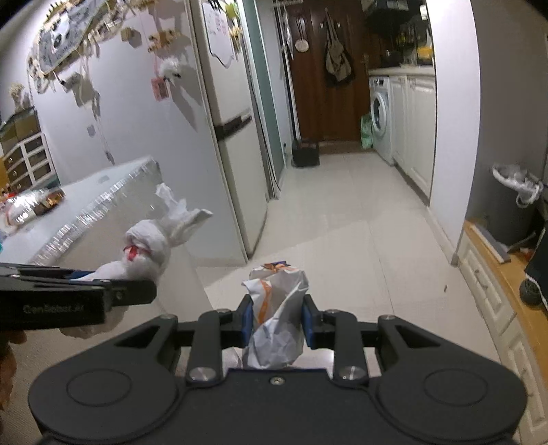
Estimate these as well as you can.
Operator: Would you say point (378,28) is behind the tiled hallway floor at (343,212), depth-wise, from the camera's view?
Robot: Yes.
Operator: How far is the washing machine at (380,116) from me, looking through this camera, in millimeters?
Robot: 2065 mm.
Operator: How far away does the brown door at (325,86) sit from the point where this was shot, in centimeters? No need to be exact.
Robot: 254 cm.
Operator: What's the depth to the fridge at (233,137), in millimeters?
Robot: 1106 mm.
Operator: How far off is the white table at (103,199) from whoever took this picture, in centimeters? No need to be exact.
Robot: 31 cm.
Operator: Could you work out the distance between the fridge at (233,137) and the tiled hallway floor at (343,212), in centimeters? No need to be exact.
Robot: 88 cm.
